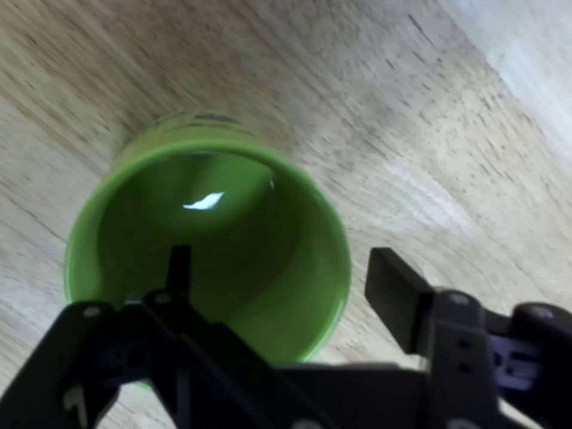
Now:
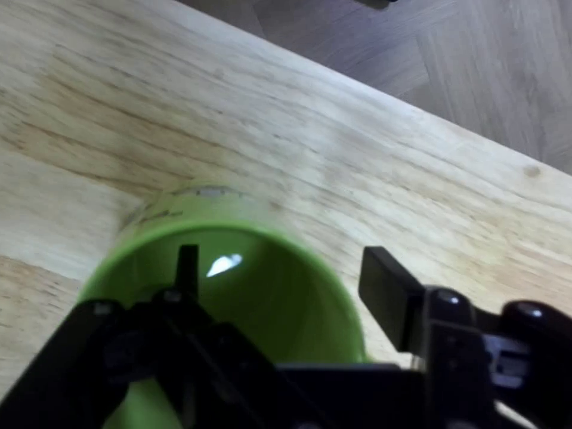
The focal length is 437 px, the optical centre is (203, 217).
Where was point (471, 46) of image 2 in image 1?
out of view
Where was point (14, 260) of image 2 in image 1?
[479, 54]
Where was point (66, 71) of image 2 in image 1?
out of view
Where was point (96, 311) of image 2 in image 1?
on the gripper
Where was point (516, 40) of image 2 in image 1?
out of view
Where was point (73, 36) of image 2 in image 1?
out of view
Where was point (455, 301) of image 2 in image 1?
on the gripper
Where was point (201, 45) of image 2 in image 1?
out of view
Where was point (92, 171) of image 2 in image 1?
out of view
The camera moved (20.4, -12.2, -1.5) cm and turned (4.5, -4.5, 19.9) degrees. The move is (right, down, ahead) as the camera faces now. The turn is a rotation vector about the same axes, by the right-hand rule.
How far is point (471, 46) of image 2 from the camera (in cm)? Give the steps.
In image 1: out of view, so can't triangulate
Depth ≈ 92.7 cm
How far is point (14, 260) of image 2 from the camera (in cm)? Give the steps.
In image 1: (479, 54)
Lens distortion: small
Corrected for the turn = (479, 54) rotated by (-4.5, 4.5, -19.9) degrees = (449, -5)
Disparity in x = 449 − 14 = 435 px
Pixels from centre = 449 − 203 = 246 px
Depth = (focal length × move right − pixels from centre × move ahead) ÷ disparity = (437 × 20.4 − 246 × (-1.5)) ÷ 435 = (8914.8 − (-369)) ÷ 435 = 9283.8 ÷ 435 = 21.3 cm
